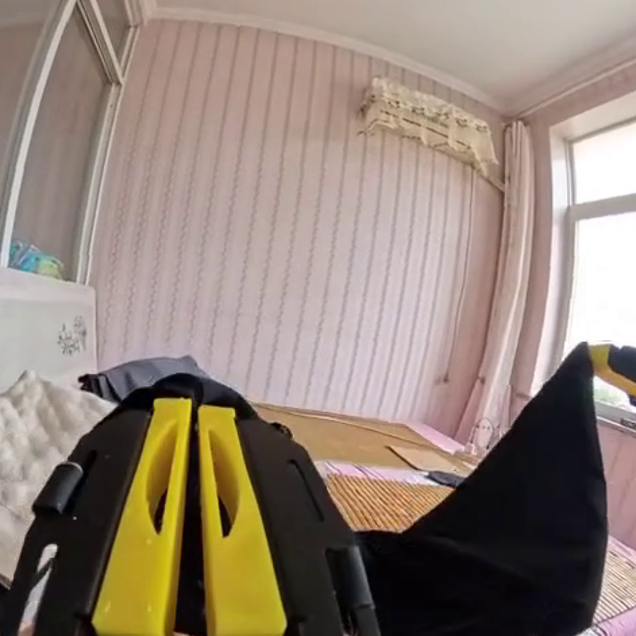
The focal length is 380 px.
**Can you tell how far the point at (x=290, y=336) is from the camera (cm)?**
266

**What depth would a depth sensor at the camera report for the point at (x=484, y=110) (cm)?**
310

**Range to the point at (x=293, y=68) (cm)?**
268

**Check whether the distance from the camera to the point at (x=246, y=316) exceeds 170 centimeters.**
Yes

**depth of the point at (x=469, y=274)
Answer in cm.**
305

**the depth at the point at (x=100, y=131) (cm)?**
216

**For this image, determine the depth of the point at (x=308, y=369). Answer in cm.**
269

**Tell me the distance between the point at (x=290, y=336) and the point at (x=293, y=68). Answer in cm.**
206

